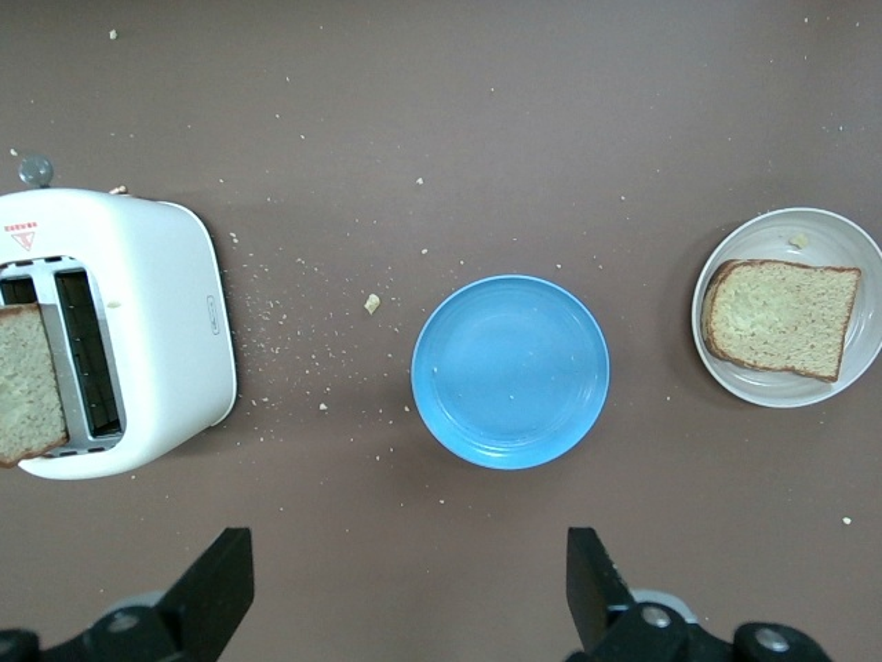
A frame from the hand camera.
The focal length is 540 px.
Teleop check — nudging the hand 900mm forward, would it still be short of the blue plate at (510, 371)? no
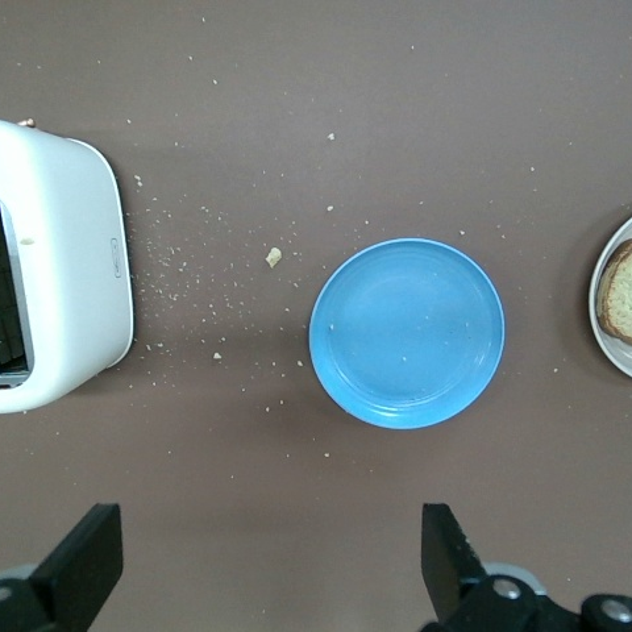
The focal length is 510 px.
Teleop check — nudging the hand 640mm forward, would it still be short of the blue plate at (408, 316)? no
